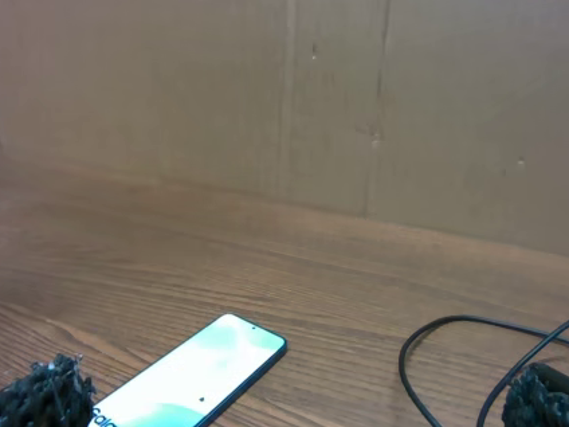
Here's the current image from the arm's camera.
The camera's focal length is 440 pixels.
The phone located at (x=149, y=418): still ahead of the fingertips after they advance 300 mm in the direction they face? Reply YES or NO. Answer: NO
Based on the hand-eye camera, up or down to aim at the phone? Answer: Down
Where is the phone left-right relative to the gripper fingers, and how far? Answer: 112 mm left
